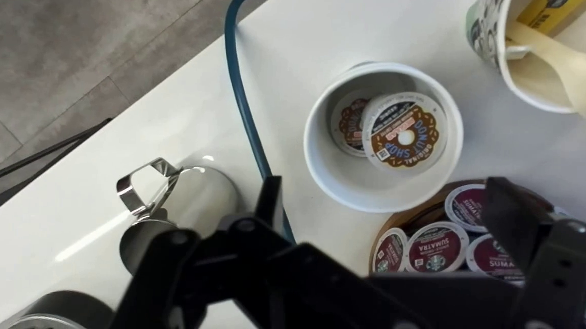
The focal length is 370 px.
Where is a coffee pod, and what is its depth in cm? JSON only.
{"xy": [438, 244], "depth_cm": 27.8}
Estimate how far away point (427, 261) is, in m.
0.273
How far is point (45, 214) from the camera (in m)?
0.403
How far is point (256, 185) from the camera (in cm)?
36.5
